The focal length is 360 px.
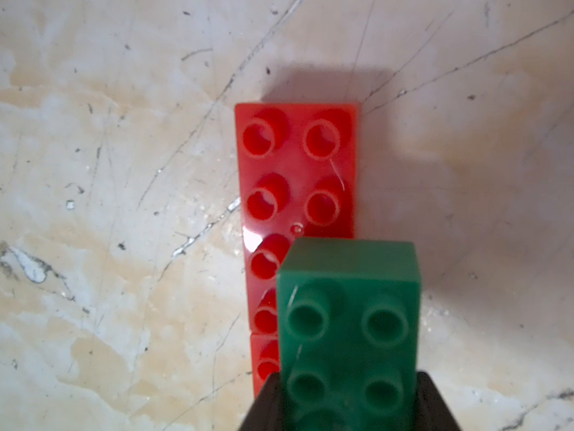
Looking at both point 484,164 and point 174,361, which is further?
point 174,361

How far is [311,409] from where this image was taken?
3.45 inches

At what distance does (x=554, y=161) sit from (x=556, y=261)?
1.19 inches

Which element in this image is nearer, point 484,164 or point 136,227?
point 484,164

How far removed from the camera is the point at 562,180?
0.098m

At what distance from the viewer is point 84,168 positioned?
0.454 ft

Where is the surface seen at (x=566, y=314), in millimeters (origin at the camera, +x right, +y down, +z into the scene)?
(92, 30, 110)

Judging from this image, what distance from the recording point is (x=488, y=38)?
0.305 ft

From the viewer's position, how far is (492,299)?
0.114 metres

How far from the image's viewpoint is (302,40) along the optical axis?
106 millimetres

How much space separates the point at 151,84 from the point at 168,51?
0.012 metres

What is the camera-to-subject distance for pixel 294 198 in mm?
101

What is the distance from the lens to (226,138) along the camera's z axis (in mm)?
122

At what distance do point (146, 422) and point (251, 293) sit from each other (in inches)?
3.69

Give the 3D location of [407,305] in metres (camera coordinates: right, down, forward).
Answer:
(0.028, 0.019, 0.080)

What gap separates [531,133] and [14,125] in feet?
0.565

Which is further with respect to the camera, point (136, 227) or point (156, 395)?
point (156, 395)

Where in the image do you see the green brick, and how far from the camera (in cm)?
[346, 321], 8.3 cm
